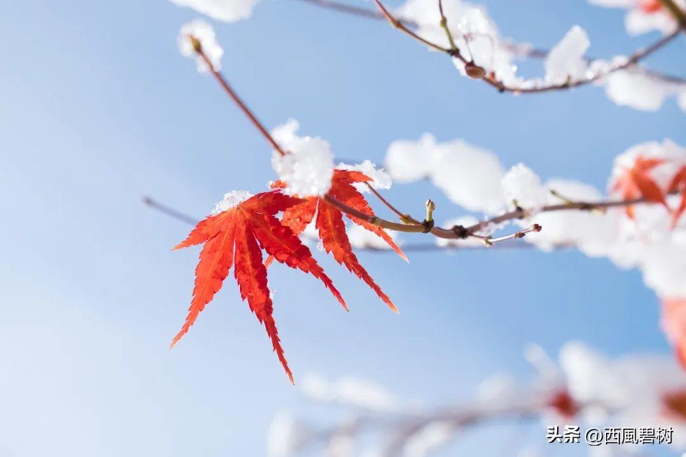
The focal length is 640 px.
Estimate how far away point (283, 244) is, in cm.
16.3
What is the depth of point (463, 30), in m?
0.199
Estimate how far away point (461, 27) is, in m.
0.199
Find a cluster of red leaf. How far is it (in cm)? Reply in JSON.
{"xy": [279, 244], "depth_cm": 16.4}
